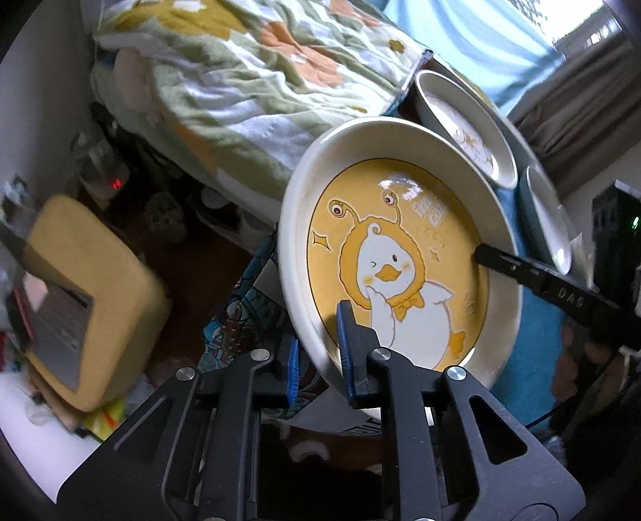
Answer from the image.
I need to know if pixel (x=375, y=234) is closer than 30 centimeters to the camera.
yes
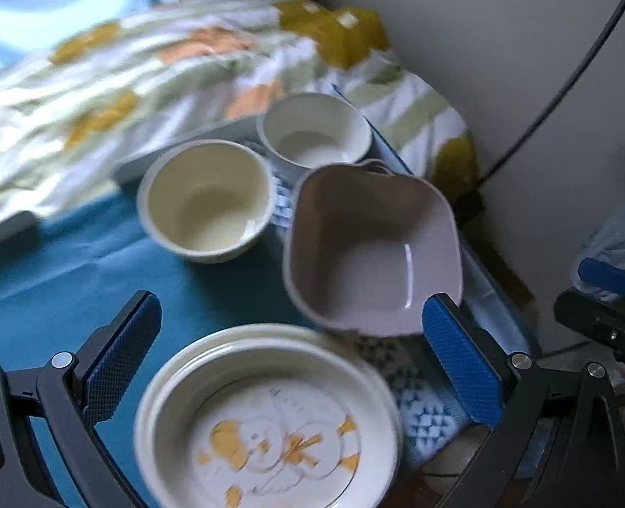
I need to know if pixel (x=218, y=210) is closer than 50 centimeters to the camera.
yes
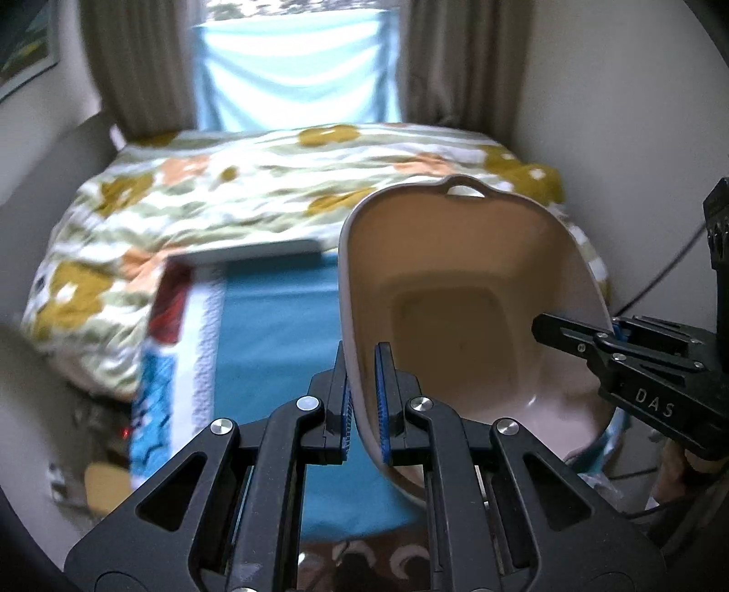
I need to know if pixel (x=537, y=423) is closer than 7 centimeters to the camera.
no
